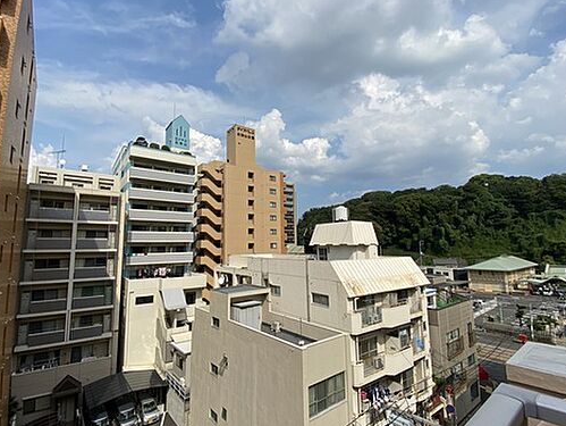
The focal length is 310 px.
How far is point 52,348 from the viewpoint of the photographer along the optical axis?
1638cm

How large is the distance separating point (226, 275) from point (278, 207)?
10760 mm

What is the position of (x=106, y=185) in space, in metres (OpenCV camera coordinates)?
(-13.42, -2.07, 23.10)

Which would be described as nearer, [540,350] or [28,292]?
[540,350]

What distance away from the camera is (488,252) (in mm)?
54334

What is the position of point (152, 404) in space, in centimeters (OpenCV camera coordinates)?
(-713, 1041, 1676)

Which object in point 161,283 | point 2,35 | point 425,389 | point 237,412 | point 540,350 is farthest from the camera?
point 161,283

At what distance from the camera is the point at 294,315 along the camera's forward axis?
14.2 meters

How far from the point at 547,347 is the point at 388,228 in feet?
196

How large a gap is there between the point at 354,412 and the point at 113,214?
55.7 feet

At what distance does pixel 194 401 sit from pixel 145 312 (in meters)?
7.16

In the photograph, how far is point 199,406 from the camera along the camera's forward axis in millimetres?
13913

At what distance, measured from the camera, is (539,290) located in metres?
39.9

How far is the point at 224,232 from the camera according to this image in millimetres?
26508

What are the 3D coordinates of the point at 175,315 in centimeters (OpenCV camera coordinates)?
(-678, 637, 1931)

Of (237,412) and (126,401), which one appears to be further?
(126,401)

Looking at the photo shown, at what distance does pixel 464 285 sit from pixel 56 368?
4782 cm

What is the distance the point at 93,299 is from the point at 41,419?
20.1 feet

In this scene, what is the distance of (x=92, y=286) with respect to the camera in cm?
1805

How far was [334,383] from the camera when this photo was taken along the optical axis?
1055cm

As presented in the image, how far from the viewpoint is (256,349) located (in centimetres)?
1089

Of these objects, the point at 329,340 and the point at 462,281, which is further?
the point at 462,281

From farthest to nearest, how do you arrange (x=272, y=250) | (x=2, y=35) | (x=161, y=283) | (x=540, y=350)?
(x=272, y=250) → (x=161, y=283) → (x=2, y=35) → (x=540, y=350)
